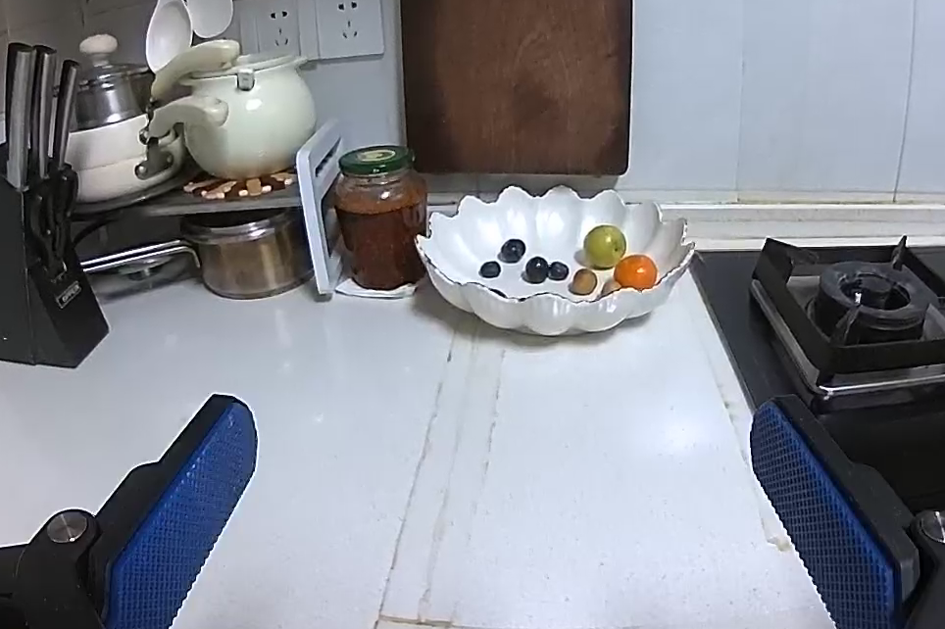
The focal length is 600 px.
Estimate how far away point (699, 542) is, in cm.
32.8
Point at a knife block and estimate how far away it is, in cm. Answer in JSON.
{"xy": [32, 312], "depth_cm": 47.4}
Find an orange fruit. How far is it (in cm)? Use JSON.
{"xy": [637, 271], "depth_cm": 59.8}
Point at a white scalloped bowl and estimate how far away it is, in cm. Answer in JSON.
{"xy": [550, 222], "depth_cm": 74.0}
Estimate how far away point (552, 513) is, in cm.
36.3
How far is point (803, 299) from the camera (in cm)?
58.1
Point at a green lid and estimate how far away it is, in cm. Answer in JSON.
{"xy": [371, 161], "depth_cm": 62.5}
